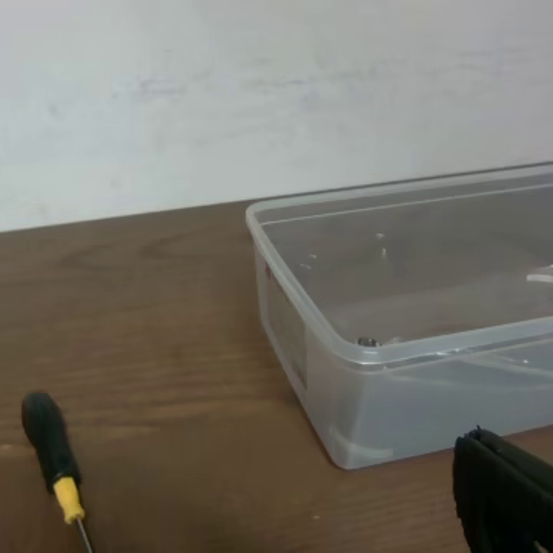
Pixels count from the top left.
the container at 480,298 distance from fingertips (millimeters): 398
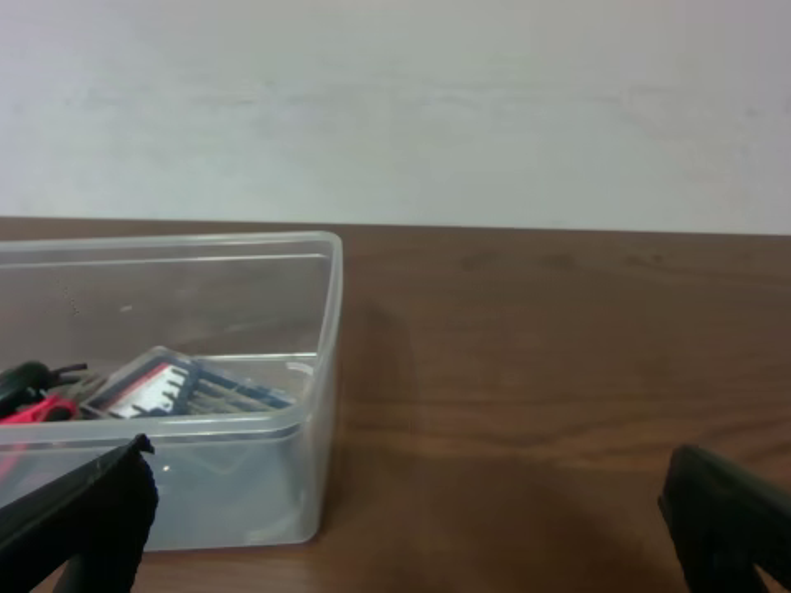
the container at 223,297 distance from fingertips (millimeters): 321
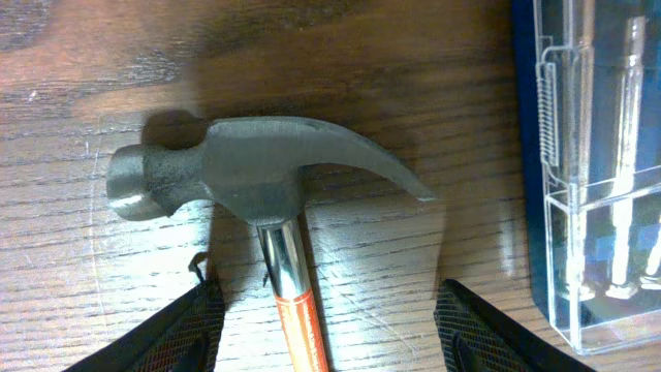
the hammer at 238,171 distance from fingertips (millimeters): 50
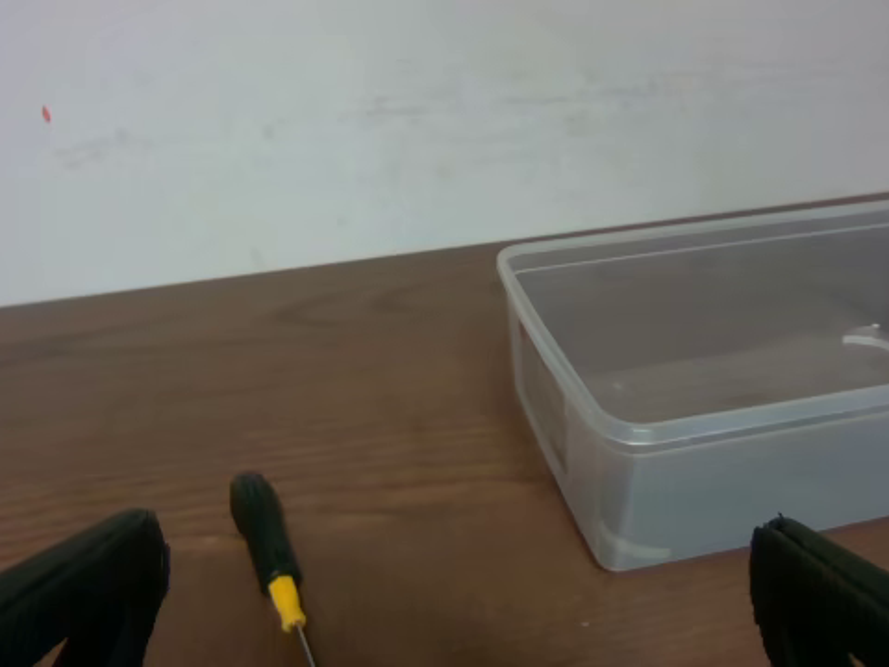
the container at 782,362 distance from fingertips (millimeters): 396
